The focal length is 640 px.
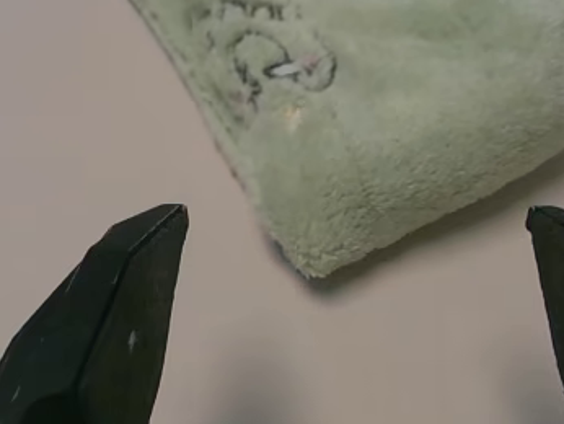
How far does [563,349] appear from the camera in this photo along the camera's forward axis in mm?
105

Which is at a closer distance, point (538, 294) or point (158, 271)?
point (158, 271)

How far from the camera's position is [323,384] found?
17.0 centimetres

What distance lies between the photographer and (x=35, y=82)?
8.60 inches

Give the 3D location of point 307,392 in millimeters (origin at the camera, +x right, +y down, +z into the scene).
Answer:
(7, 46, 168)

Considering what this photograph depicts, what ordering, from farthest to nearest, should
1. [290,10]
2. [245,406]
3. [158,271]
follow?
1. [290,10]
2. [245,406]
3. [158,271]

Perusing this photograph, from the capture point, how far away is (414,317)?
183 mm

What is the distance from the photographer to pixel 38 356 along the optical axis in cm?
8.1

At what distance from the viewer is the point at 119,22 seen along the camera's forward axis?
24.0cm

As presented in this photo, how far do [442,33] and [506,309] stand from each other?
0.088 meters

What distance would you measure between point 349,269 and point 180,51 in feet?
0.338

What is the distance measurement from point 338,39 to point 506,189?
0.074 meters

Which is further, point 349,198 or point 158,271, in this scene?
point 349,198

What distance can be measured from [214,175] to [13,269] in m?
0.065

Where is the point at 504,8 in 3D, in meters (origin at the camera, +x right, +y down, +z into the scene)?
(0.070, -0.064, 0.198)

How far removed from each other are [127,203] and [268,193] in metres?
0.043

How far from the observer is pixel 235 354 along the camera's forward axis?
17.2 cm

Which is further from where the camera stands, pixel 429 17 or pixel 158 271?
pixel 429 17

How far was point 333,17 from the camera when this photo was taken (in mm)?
213

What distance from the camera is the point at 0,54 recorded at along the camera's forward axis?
0.224 m

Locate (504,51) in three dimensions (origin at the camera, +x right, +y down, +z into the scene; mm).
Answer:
(69, -50, 194)

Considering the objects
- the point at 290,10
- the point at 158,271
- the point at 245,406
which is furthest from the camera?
the point at 290,10

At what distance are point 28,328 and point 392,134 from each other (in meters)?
0.125
